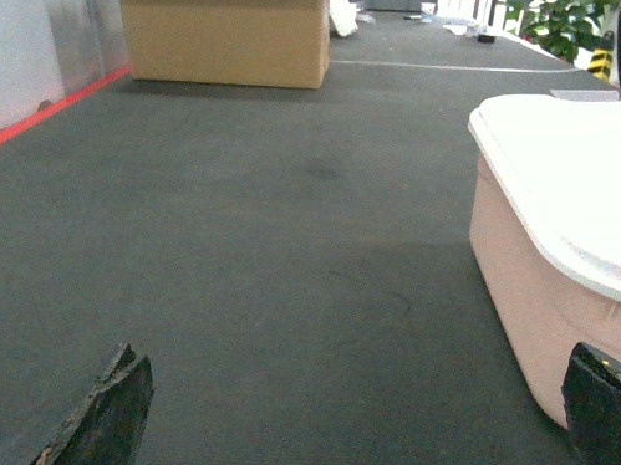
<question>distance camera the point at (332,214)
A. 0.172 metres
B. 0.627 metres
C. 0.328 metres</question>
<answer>B</answer>
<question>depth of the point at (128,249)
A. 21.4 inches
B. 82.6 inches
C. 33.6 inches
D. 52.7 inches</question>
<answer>A</answer>
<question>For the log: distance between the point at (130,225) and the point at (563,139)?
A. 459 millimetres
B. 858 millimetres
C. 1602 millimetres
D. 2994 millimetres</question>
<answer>A</answer>
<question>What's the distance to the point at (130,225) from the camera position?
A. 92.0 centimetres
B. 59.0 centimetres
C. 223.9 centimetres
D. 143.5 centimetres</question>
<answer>B</answer>
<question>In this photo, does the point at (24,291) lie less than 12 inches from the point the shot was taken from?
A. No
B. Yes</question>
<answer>A</answer>
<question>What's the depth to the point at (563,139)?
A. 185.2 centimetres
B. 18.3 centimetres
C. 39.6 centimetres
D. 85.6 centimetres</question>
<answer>C</answer>
